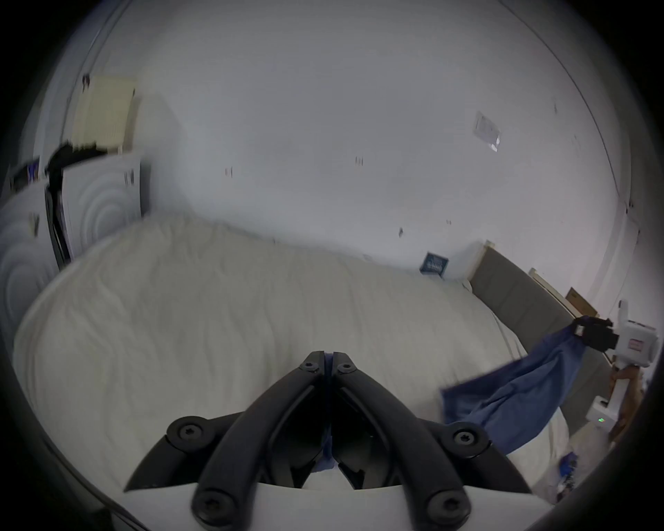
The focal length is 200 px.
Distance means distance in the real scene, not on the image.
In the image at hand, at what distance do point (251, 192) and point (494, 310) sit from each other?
1458mm

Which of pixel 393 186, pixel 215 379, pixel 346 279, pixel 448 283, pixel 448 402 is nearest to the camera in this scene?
pixel 215 379

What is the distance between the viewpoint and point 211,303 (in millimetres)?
465

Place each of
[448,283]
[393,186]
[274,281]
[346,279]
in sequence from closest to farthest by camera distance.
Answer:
[274,281] < [346,279] < [393,186] < [448,283]

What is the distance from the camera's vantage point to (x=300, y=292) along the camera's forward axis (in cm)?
63.2

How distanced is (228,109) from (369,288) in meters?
1.13

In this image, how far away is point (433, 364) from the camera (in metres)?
0.49

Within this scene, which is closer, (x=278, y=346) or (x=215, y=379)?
(x=215, y=379)

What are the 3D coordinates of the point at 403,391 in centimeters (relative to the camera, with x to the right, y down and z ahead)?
(17.3, 30.3, 39.9)

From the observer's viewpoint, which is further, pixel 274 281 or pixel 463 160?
pixel 463 160

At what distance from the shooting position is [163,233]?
2.146 feet

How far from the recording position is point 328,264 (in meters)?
0.86

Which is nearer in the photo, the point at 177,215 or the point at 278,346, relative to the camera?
the point at 278,346

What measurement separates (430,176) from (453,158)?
7.36 inches

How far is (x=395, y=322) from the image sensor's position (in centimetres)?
62.4

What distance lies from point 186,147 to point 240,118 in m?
0.37

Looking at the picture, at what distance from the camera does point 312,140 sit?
0.82 m

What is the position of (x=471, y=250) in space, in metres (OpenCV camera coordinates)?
(0.931, -0.108, 1.103)

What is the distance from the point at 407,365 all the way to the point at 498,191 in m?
1.22

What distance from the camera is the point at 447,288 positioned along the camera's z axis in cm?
99.4

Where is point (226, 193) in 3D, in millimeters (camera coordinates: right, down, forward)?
(-575, -401, 926)

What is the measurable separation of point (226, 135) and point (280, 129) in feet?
0.97

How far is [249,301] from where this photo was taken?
1.715 ft
